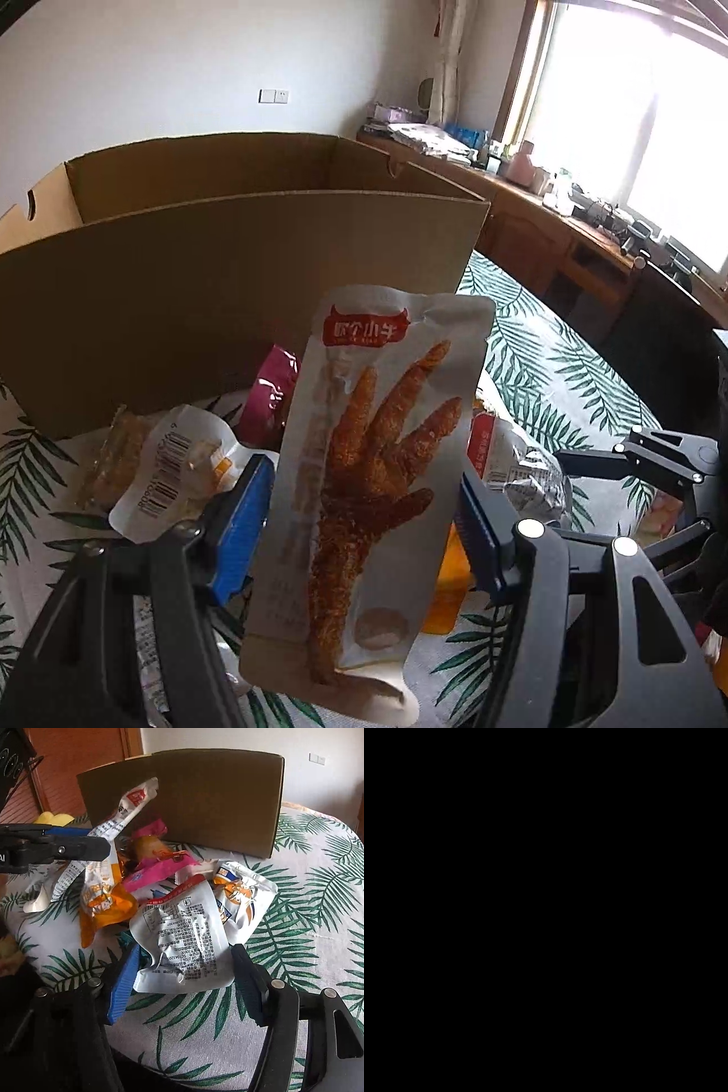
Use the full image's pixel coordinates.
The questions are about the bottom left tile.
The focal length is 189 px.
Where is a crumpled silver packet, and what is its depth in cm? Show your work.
Pixel: (184, 936)
Endpoints: (136, 941), (224, 931)
Size in the image = sqrt((224 - 136)^2 + (941 - 931)^2) = 89 px
True size ≈ 5.5 cm
Distance from the camera = focal length * true size / size in the image = 189 * 5.5 / 89 = 11.7 cm
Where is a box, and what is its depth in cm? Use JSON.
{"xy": [209, 800], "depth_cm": 18.9}
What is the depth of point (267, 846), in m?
0.199
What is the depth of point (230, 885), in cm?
16.1
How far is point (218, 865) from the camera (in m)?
0.184
